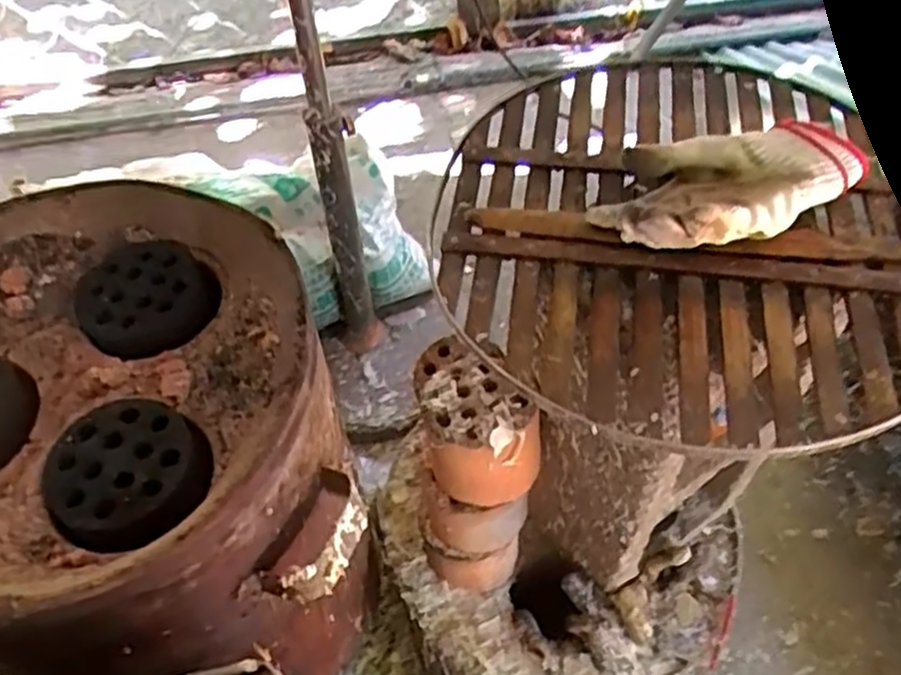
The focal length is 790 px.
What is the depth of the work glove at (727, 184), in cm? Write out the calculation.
Edge pixels: (584, 214), (869, 166)
Physical size ≈ 20.7 cm
Size in the image = √((869 - 584)² + (214 - 166)²) = 289 px
Distance = focal length · physical size / size in the image = 790 · 20.7 / 289 = 56.6 cm
